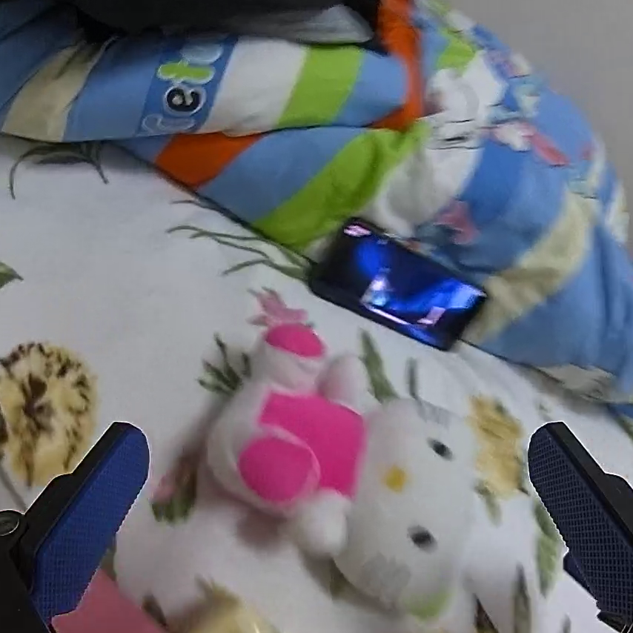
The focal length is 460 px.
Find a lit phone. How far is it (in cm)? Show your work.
Pixel: (396, 287)
Opposite edges: (377, 323), (416, 251)
Span in the image = √((416 - 377)² + (323 - 251)²) = 82 px
True span ≈ 7.2 cm
Depth = focal length · true span / span in the image = 460 · 7.2 / 82 = 40.4 cm
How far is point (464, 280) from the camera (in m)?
0.407
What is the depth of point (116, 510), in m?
0.089
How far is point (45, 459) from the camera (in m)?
0.198
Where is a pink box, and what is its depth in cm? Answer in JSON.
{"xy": [107, 632], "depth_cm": 13.8}
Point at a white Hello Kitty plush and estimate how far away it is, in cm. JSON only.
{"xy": [344, 476], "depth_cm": 23.1}
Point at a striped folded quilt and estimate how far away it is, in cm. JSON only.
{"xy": [344, 98], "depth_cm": 34.9}
